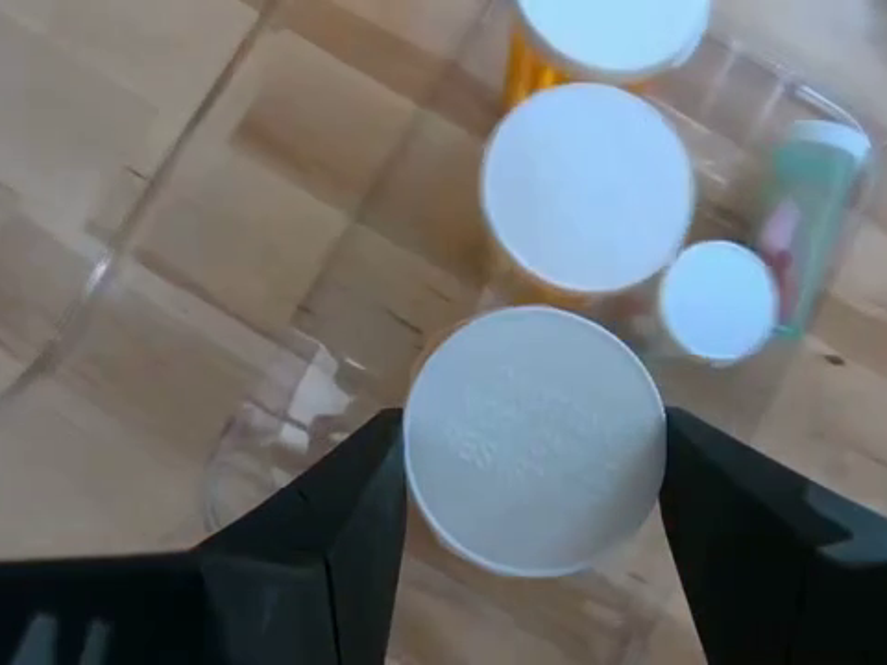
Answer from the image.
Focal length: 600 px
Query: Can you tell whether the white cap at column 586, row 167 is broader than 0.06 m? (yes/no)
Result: no
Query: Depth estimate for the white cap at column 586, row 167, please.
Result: The camera is 12.1 cm from the white cap at column 586, row 167.
